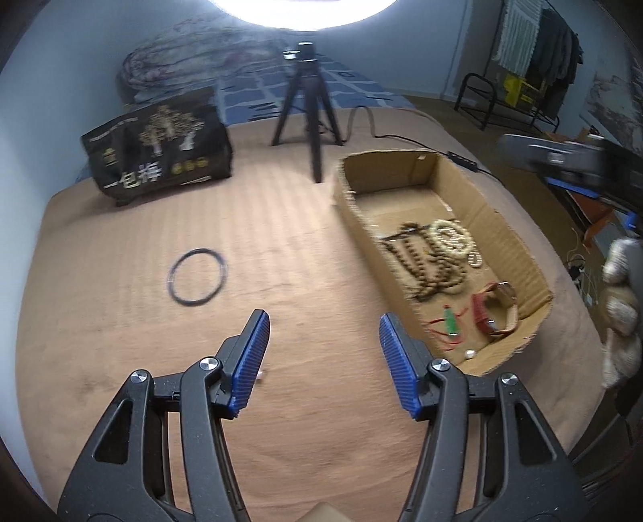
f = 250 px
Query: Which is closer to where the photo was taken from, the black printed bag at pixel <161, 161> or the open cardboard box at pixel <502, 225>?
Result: the open cardboard box
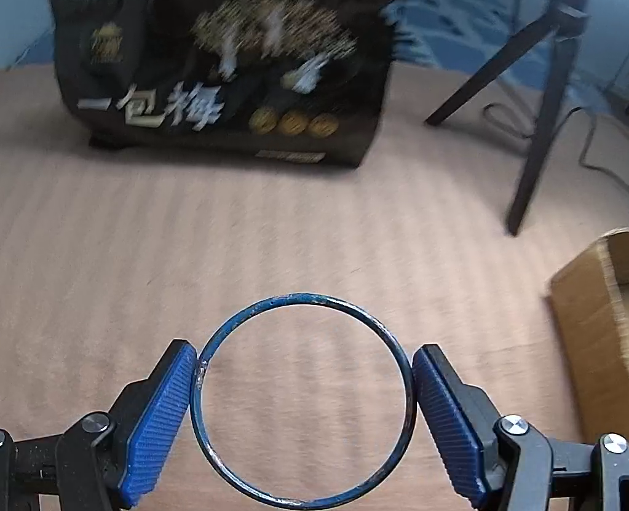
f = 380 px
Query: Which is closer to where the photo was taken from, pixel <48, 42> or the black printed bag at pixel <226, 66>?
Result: the black printed bag at pixel <226, 66>
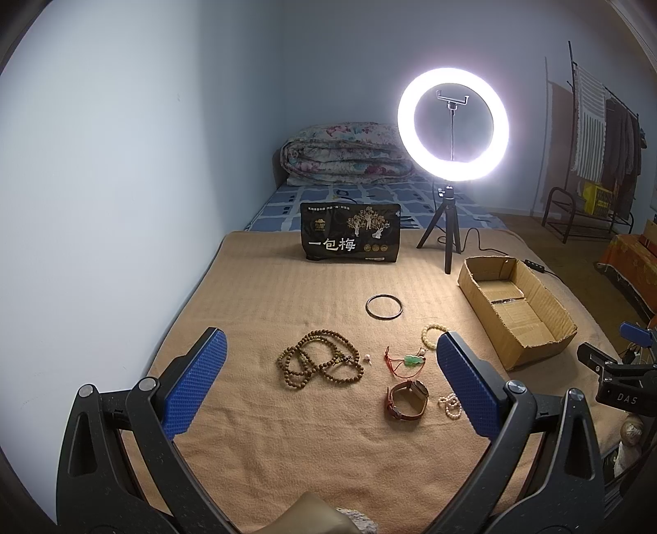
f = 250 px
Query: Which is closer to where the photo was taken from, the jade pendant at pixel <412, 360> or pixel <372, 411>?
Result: pixel <372, 411>
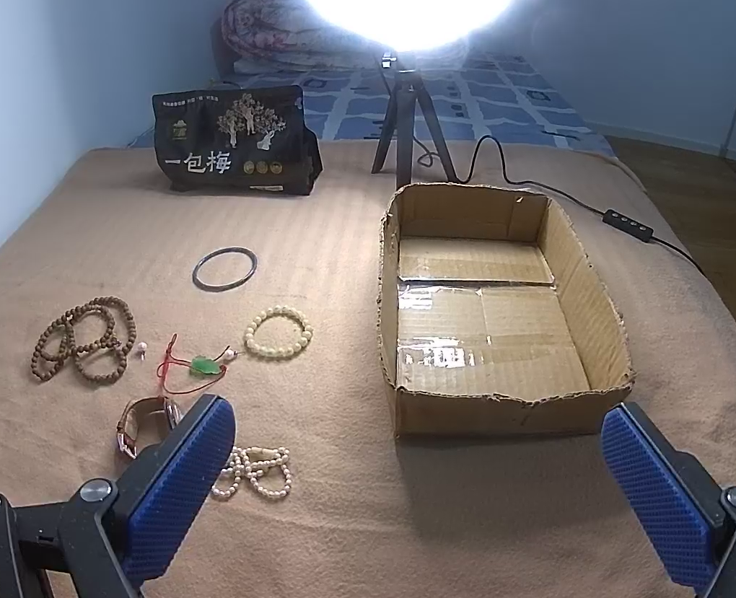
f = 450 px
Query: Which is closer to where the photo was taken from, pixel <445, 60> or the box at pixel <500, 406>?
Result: the box at pixel <500, 406>
